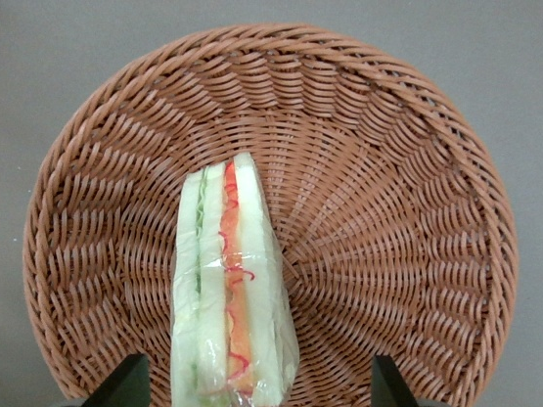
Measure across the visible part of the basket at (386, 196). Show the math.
Real size: about 28.7 cm
Opposite edges: (23, 247), (517, 247)
Size in pixels = 517 - 23 = 494 px
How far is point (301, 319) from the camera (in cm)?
26.8
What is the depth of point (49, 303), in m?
0.231
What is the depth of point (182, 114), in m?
0.238
